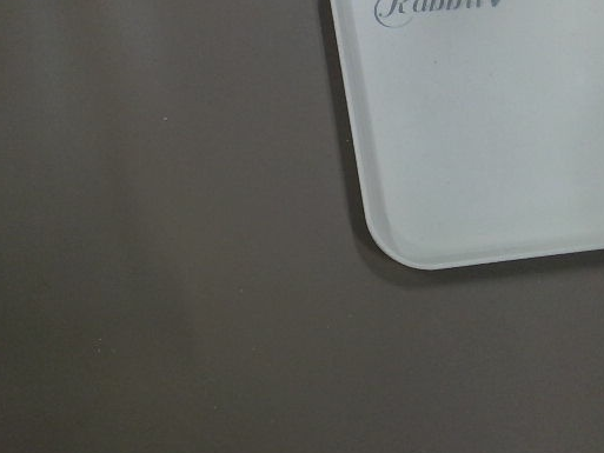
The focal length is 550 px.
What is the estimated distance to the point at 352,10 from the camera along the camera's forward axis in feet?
1.147

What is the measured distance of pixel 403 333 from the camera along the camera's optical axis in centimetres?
30.5

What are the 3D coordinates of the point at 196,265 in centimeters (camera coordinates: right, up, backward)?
(-5.9, -2.2, -30.4)

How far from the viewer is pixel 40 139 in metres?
0.314

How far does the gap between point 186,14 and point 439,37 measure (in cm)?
16.0

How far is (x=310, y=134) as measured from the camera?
32.8cm

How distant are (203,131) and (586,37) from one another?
0.254 metres

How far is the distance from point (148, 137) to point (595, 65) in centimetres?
28.4

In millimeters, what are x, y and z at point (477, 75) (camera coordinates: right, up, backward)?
(110, 94, -345)

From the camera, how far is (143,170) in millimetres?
315

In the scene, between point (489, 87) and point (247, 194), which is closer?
point (247, 194)

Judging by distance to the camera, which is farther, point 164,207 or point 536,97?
point 536,97

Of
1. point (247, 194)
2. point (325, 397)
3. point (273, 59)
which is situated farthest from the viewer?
point (273, 59)

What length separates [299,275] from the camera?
1.010 ft

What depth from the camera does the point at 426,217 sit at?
32.1cm

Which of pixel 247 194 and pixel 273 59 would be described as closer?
pixel 247 194

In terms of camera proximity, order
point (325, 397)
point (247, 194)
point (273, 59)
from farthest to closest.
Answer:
1. point (273, 59)
2. point (247, 194)
3. point (325, 397)

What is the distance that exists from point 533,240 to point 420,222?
6.7 cm

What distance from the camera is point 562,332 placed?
312 millimetres

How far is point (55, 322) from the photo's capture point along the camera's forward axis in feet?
0.956

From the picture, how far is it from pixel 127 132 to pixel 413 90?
175 millimetres

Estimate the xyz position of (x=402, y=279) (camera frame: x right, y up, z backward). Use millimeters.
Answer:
(57, -30, -312)

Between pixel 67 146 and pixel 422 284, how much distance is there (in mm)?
218
